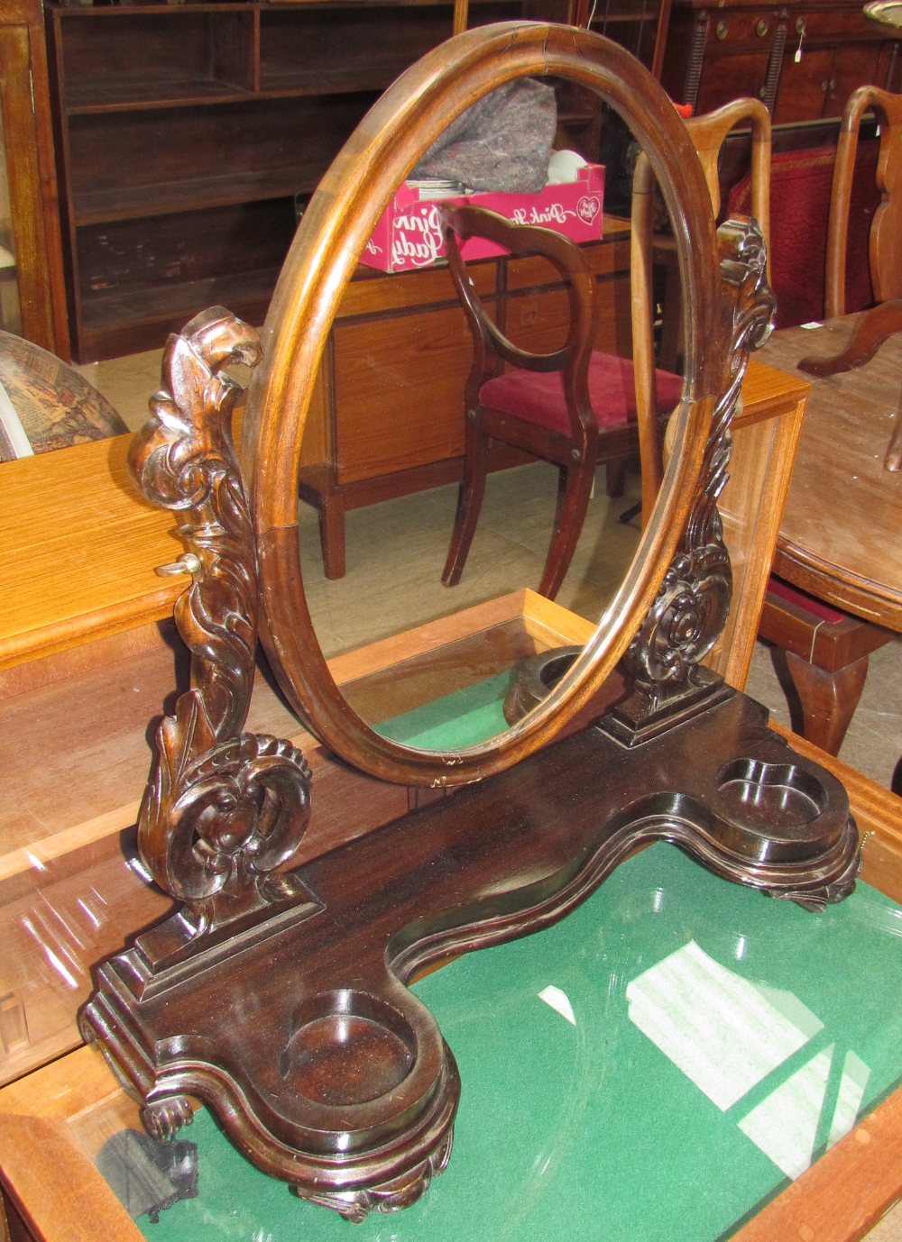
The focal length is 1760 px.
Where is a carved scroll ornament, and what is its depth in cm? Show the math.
Location: (204, 744)
Edge pixels: (199, 317), (229, 933)
Span in the image = √((229 - 199)² + (933 - 317)²) = 617 px
Physical span ≈ 44.3 cm
Distance = focal length · physical span / span in the image = 1760 · 44.3 / 617 = 126.4 cm
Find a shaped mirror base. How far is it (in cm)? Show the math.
Location: (430, 903)
Edge pixels: (144, 1114), (796, 754)
Span in the image = √((796 - 144)² + (1114 - 754)²) = 745 px
Physical span ≈ 59.2 cm
Distance = focal length · physical span / span in the image = 1760 · 59.2 / 745 = 139.9 cm
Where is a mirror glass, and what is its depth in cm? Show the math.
Location: (423, 450)
Edge pixels: (392, 738), (562, 82)
Span in the image = √((562 - 392)² + (738 - 82)²) = 678 px
Physical span ≈ 54.2 cm
Distance = focal length · physical span / span in the image = 1760 · 54.2 / 678 = 140.7 cm
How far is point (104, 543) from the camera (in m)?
1.340
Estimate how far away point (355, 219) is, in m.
1.120
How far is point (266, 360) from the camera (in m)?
1.134
